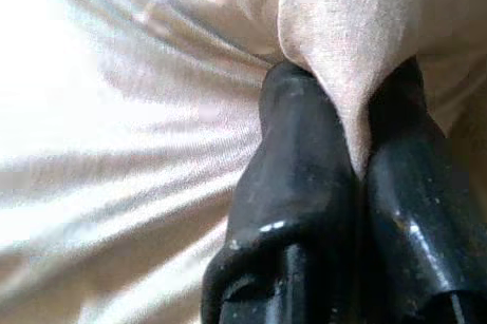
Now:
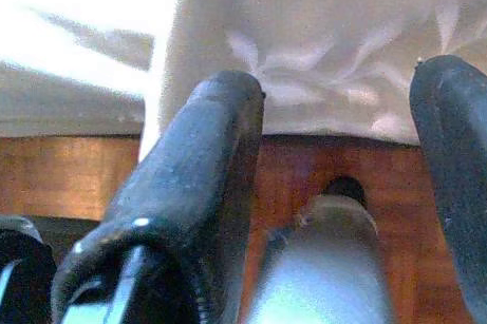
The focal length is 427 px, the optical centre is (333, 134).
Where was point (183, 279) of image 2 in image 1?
on the gripper
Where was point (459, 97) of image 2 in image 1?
moved
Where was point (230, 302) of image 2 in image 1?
on the gripper
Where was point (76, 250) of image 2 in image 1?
on the gripper
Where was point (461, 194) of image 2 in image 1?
on the gripper
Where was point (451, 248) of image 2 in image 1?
on the gripper
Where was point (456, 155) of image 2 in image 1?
on the gripper
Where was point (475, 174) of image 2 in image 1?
on the gripper
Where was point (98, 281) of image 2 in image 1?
on the gripper
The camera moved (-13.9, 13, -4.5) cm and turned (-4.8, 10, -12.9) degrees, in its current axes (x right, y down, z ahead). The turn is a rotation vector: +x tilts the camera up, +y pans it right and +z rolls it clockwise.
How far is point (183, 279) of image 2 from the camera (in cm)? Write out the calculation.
Same point in image 1: it moves with the camera, so can't triangulate
Estimated depth: about 6.0 cm
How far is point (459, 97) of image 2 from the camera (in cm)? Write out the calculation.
Same point in image 1: it moved, so can't triangulate
Estimated depth: about 7.5 cm
